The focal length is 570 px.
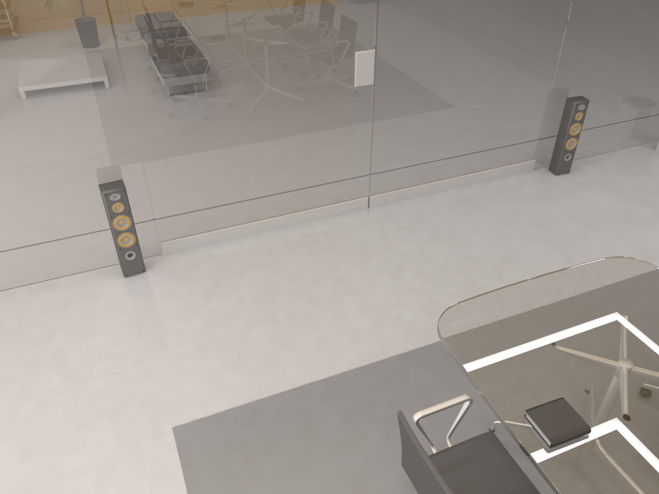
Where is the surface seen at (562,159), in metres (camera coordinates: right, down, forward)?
(2.11, -0.79, 5.16)

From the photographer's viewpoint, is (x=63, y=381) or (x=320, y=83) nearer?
(x=63, y=381)

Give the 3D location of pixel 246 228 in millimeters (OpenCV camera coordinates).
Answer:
(-641, -147, 4424)

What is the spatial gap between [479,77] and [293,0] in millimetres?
1683

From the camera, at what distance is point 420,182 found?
16.0 feet

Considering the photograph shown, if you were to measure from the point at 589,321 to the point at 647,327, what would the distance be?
10.0 inches

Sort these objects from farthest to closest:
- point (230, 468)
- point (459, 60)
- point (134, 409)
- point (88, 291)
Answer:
point (459, 60), point (88, 291), point (134, 409), point (230, 468)

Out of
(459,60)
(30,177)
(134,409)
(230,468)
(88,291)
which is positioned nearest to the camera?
(230,468)

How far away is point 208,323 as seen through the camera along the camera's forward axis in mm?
3679

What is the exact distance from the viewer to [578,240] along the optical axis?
4429 mm

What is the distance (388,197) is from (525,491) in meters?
2.91

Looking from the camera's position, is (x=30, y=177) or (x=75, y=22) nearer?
(x=75, y=22)

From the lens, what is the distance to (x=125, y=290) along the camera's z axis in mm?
3947

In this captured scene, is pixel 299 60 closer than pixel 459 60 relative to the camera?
Yes

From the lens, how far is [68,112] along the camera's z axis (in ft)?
11.4

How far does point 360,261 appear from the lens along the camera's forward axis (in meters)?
4.21

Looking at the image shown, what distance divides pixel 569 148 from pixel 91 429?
441 centimetres

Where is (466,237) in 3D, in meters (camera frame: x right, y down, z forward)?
(1.07, -0.08, 4.47)

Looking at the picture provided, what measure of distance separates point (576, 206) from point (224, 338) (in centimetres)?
316

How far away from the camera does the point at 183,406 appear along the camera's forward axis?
315 cm

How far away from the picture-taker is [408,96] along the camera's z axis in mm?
4355

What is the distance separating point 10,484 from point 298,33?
10.0ft

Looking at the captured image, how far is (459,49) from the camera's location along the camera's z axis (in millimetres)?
4297
